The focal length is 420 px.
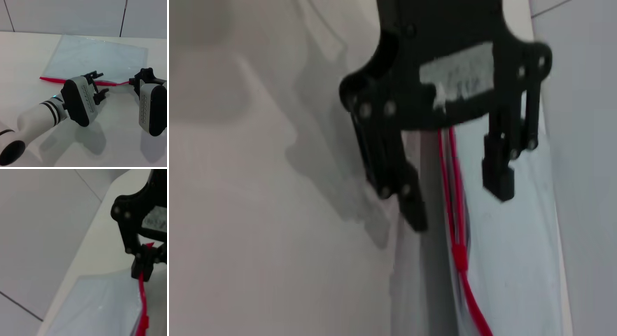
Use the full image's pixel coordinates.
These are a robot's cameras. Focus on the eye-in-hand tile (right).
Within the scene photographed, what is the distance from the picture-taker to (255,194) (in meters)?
0.162
